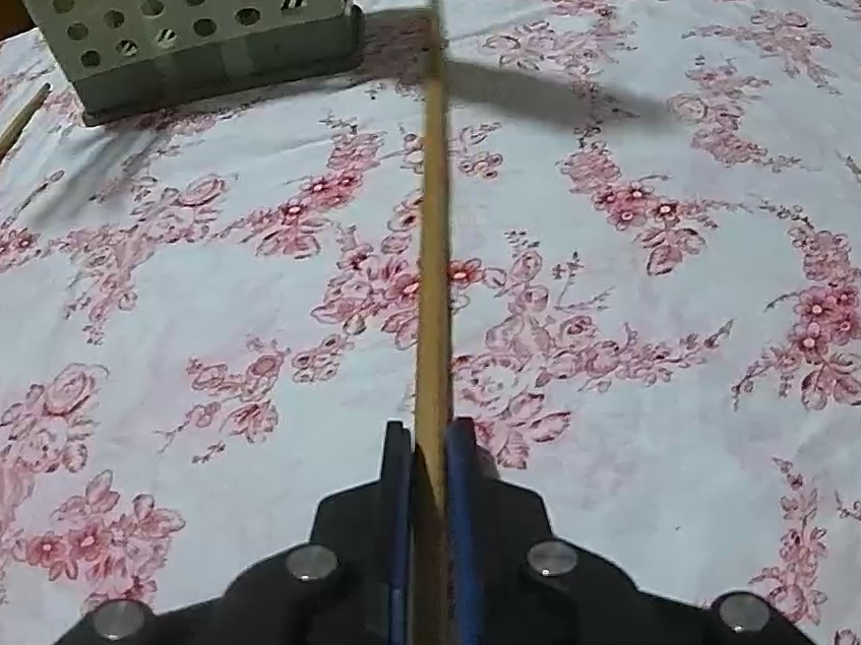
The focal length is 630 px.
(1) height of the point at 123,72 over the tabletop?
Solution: 2.0 cm
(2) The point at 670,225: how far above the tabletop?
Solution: 0.0 cm
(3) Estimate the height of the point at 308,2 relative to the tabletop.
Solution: 3.1 cm
